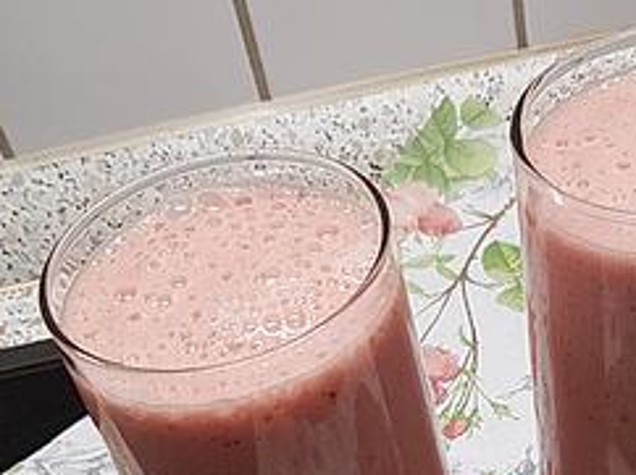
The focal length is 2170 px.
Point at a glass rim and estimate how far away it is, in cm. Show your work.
Position in the image: (185, 171)
Edges: (38, 297), (387, 206)
Apparent span = sqrt((387 - 38)^2 + (297 - 206)^2) = 361 px
True span ≈ 7.4 cm
Distance = focal length * true span / apparent span = 2170 * 7.4 / 361 = 44.5 cm
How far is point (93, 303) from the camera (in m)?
0.44
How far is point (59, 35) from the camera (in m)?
0.60
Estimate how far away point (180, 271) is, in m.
0.44
